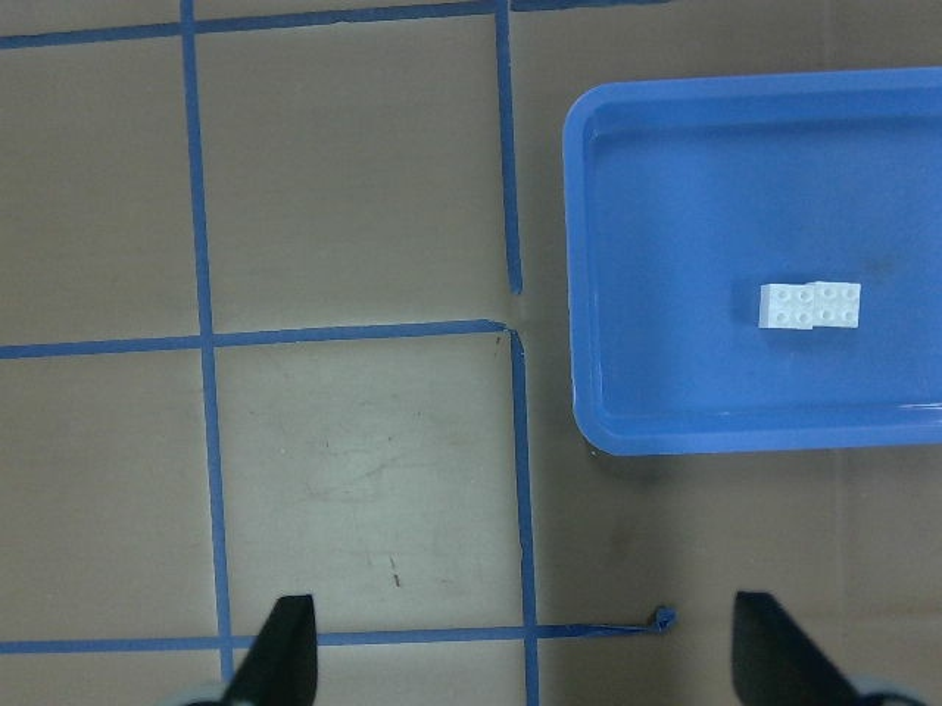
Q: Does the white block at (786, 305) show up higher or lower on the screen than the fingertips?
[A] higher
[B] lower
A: [A]
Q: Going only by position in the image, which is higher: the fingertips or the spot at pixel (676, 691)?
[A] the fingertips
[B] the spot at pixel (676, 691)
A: [A]
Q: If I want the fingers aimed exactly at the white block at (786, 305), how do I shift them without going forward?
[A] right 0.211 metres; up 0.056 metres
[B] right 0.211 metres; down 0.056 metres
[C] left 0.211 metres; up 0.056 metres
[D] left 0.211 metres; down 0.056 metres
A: [A]
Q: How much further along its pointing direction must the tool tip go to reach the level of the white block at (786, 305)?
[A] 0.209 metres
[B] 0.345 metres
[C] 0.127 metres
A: [B]
